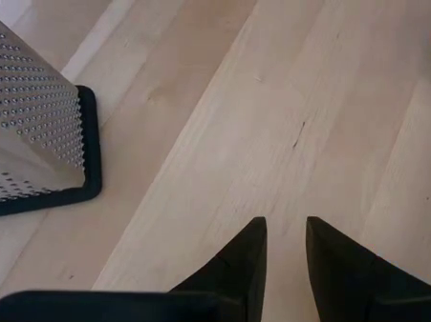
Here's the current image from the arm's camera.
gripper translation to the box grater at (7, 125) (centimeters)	left: 11.2, up: 3.1 and forward: 2.9
